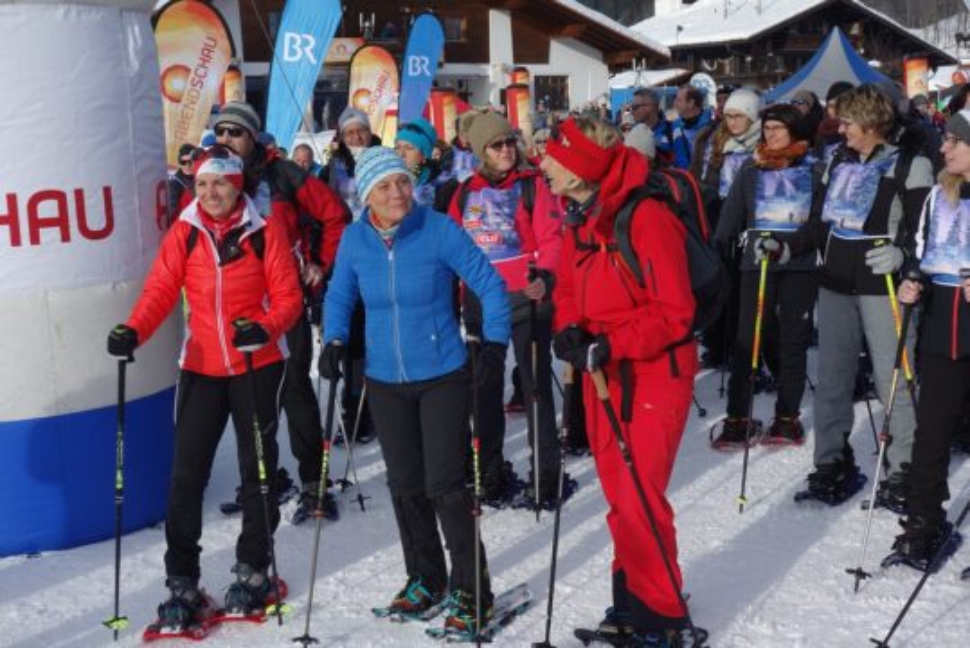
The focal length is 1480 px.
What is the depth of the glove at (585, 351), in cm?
482.0
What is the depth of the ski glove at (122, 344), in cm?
496.6
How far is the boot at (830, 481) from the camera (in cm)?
642.0
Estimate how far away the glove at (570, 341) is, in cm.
493.7
